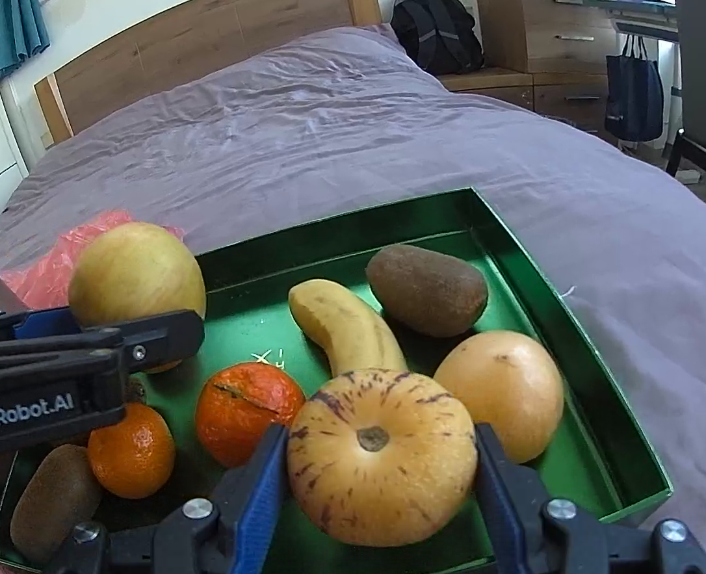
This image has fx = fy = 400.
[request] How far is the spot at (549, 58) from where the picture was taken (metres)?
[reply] 1.216 metres.
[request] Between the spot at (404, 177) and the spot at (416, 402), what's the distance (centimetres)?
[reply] 27.5 centimetres.
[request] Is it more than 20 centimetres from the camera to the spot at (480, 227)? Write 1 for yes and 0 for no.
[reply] 1
